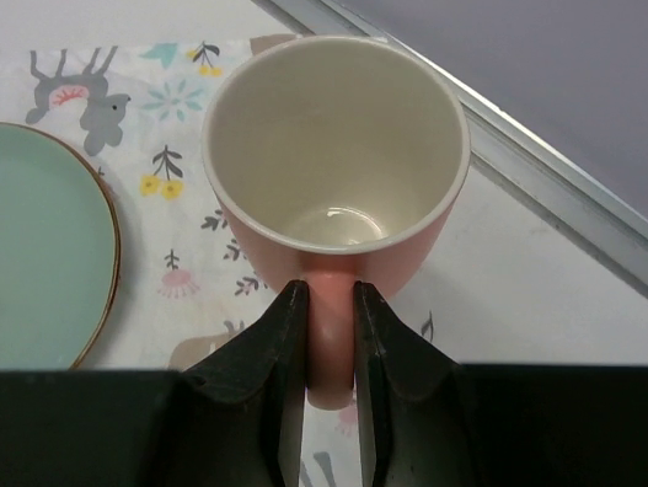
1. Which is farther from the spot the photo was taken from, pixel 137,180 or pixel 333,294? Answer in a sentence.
It would be pixel 137,180.
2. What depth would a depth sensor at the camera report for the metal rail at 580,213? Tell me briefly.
Looks like 314 mm.
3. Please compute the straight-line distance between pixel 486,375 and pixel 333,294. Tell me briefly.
Around 101 mm.
